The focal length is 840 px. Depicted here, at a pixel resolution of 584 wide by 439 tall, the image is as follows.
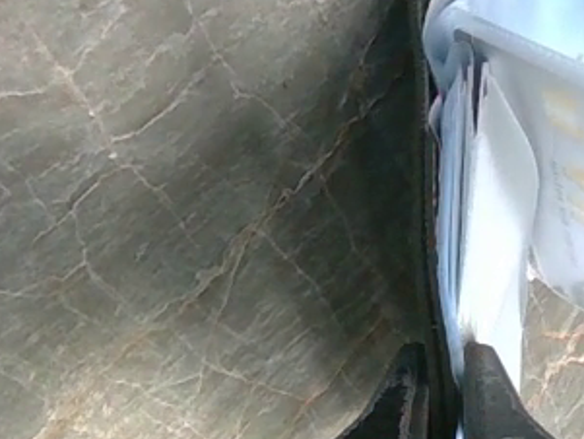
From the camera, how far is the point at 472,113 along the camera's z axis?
0.503 feet

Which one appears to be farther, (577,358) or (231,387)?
(577,358)

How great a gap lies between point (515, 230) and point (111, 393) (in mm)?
85

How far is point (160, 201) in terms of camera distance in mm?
144

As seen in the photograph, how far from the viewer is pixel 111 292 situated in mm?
144

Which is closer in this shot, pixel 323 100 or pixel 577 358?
pixel 323 100

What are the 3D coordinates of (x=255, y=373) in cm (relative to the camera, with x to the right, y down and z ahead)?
(-0.7, 3.1, 17.3)

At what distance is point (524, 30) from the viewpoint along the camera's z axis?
0.183 metres

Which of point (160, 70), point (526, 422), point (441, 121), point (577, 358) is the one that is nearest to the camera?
point (526, 422)

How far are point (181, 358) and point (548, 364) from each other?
5.93 inches

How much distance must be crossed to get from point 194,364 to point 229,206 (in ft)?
0.101

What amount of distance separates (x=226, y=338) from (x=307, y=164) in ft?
0.120

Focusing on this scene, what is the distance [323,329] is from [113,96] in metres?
0.073

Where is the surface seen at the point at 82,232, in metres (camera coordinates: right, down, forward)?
(-0.031, 0.002, 0.137)

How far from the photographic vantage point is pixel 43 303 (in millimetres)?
136

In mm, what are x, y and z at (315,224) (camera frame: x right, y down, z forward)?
(5, 1, 170)

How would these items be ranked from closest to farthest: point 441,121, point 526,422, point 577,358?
1. point 526,422
2. point 441,121
3. point 577,358

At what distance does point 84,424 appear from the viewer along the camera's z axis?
14.9 centimetres

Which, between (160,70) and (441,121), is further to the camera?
(441,121)

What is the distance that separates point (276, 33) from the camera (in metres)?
0.148

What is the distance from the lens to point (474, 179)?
15.1 centimetres

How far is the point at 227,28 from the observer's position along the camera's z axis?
142 millimetres

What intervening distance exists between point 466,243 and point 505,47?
37mm
